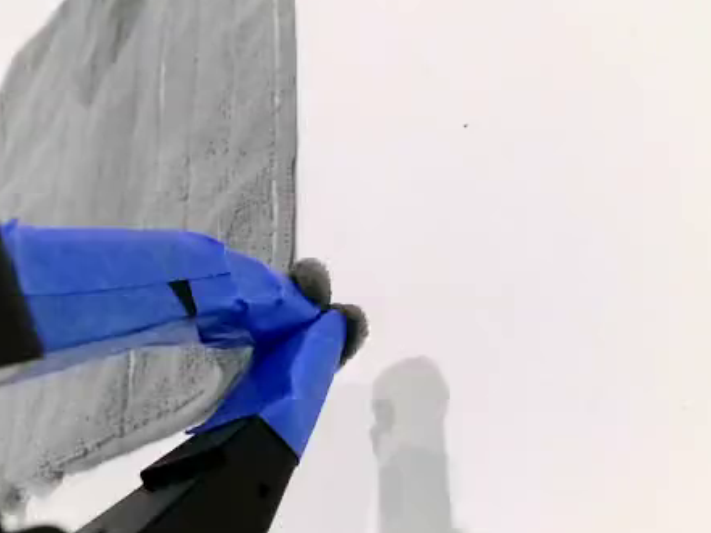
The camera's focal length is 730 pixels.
Is the camera more than 0.3m away from pixel x=352, y=152? Answer: No
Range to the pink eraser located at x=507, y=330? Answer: This image doesn't seem to have a pink eraser in it.
